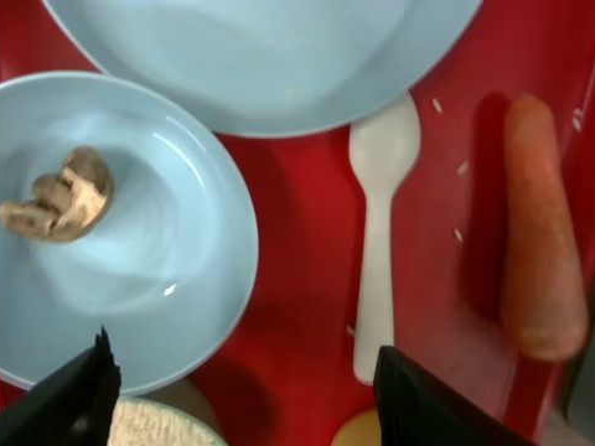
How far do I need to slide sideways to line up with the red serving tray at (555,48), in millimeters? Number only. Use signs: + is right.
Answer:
+146
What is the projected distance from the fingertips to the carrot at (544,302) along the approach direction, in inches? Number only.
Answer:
3.3
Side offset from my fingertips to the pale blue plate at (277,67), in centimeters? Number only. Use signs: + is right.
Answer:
+1.4
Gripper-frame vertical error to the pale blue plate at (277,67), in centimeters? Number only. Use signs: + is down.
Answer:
-5.7
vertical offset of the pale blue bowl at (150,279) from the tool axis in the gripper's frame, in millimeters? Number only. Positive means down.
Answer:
+35
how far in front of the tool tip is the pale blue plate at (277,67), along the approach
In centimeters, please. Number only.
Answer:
11.1
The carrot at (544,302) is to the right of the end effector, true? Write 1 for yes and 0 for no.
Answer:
1
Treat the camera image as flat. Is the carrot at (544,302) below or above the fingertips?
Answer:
above
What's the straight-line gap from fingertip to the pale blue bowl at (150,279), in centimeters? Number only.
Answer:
10.5
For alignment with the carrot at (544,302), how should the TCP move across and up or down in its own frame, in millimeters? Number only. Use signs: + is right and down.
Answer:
+144, +46
